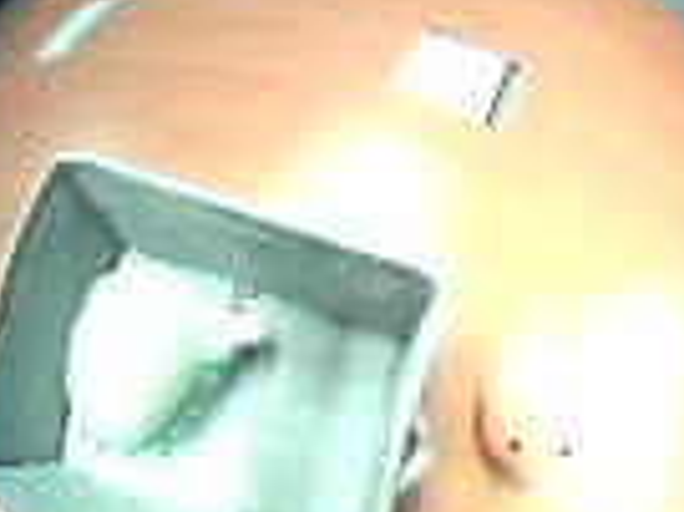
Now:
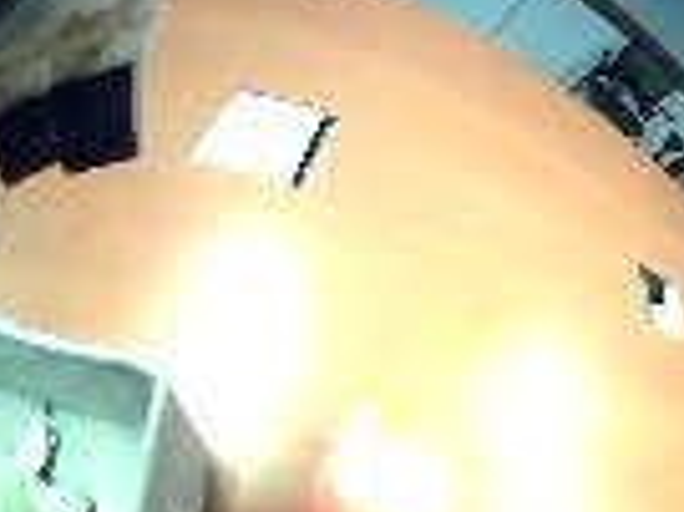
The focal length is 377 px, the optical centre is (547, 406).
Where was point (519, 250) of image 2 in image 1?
[669, 212]
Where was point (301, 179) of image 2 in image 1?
[492, 120]
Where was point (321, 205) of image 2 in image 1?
[503, 144]
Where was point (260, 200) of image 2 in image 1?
[453, 133]
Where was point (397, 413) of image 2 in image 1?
[558, 339]
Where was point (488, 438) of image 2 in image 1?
[625, 374]
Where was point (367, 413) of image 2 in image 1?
[535, 334]
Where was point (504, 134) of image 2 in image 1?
[661, 96]
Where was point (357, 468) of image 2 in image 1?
[545, 377]
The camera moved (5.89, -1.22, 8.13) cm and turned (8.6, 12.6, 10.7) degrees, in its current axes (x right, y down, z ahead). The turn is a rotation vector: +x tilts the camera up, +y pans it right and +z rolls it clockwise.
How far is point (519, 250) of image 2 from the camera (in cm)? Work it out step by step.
Match in image 1: (669, 212)
Lens distortion: too large to triangulate
Estimated depth ~ 56.5 cm
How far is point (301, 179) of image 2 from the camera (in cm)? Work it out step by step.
Match in image 1: (492, 120)
Lens distortion: too large to triangulate
Estimated depth ~ 36.5 cm
